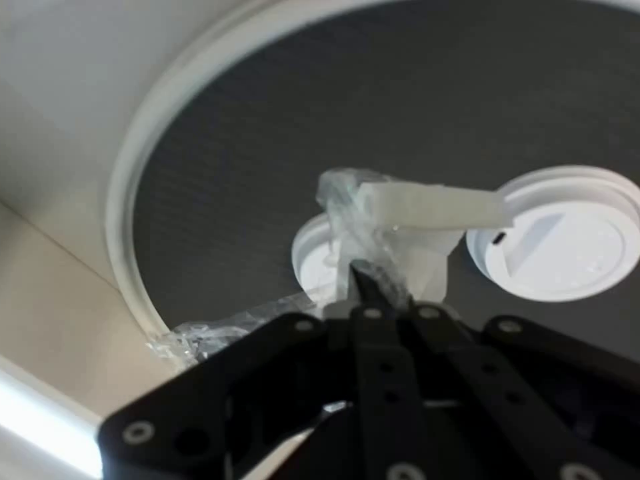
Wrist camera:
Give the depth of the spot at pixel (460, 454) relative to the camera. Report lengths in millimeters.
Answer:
85 millimeters
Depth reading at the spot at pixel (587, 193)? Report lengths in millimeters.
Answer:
259 millimeters
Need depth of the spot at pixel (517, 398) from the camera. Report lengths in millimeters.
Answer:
91 millimeters
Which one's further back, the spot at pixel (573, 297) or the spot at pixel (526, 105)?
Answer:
the spot at pixel (573, 297)
